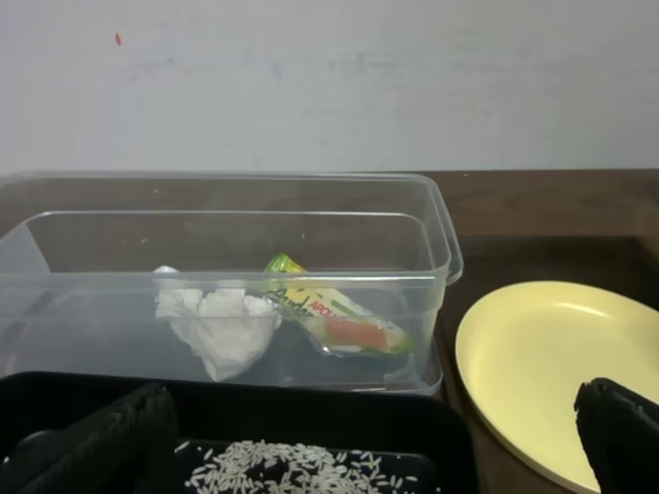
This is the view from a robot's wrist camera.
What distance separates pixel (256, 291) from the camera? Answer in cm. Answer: 25.1 cm.
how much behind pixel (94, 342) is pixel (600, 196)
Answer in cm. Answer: 25.8 cm.
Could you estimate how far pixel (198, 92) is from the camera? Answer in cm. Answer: 55.6 cm.
